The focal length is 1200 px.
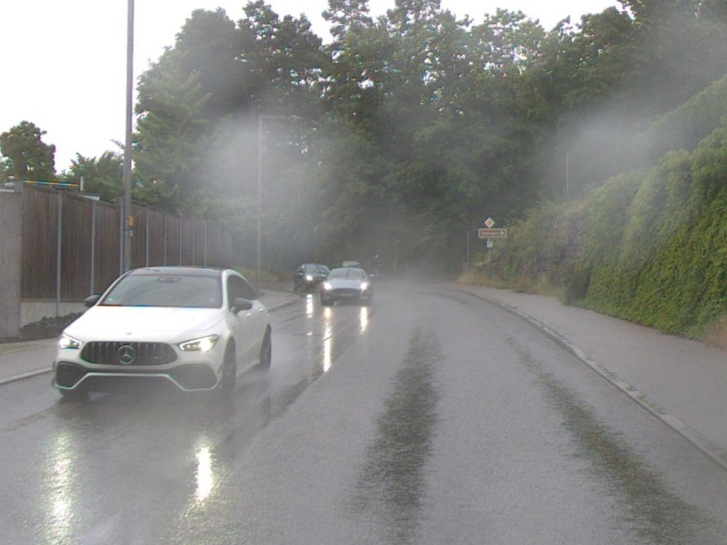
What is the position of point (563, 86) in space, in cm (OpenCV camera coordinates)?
(1315, -1173, 7778)

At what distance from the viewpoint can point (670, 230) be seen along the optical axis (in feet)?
84.2

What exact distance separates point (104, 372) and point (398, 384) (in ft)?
11.7

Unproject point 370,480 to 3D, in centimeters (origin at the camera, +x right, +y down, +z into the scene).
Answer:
(5, 140, 852)

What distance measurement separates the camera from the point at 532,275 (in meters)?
52.7

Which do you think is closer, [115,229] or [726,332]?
[726,332]

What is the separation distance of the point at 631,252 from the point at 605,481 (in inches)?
849

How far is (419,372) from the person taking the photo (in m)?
16.7

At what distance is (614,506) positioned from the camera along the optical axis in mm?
7433

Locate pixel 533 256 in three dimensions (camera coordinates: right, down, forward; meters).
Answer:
(7.50, -0.67, 52.63)

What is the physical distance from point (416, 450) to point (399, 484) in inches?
54.0

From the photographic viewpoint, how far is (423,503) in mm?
7592

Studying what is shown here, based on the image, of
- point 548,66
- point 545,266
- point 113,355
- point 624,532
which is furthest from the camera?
point 548,66

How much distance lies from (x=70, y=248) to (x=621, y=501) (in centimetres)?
2383

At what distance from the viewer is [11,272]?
26642mm

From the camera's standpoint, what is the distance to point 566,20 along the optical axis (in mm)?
78523

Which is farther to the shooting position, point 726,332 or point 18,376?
point 726,332

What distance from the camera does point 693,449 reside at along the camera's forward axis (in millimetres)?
9608

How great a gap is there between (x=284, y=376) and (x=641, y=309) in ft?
43.9

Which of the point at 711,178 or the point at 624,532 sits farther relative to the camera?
the point at 711,178

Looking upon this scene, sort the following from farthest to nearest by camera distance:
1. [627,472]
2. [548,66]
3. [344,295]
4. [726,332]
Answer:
[548,66] → [344,295] → [726,332] → [627,472]

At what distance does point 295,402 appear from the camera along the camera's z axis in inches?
533

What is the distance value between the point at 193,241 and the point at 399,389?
94.9 feet
